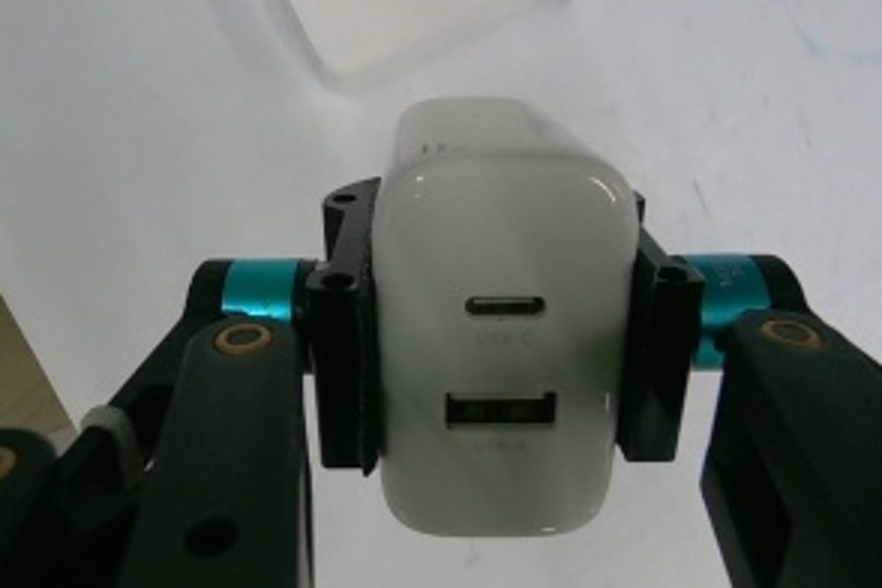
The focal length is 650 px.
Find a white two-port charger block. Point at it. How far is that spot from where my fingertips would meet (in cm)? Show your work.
Where the fingertips would meet: pixel (464, 271), depth ≈ 11.2 cm
White two-port charger block: pixel (505, 232), depth ≈ 8.0 cm
Ahead = object depth − fingertip depth = 8.0 − 11.2 = -3.2 cm
Right of the fingertips ≈ 0.3 cm
Down from the fingertips ≈ -0.7 cm
Straight-line distance = √(ahead² + right² + down²) = √((-3.2)² + 0.3² + (-0.7)²) = 3.3 cm
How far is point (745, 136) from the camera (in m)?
0.242
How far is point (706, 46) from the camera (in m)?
0.241
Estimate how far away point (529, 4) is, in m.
0.235
